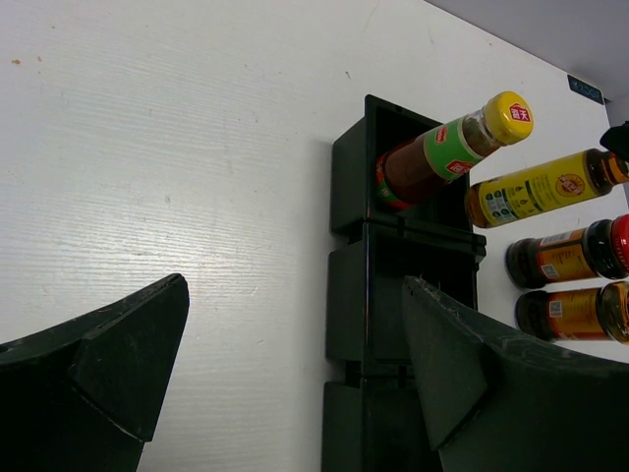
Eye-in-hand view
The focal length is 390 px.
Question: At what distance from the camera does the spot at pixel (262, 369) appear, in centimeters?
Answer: 32.8 cm

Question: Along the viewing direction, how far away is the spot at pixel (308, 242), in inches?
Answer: 14.8 in

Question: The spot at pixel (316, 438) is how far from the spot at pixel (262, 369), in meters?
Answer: 0.079 m

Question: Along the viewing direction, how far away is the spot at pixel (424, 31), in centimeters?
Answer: 52.9 cm

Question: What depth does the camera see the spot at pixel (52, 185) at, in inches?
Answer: 11.4 in

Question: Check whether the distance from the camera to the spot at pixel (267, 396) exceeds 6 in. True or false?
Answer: true

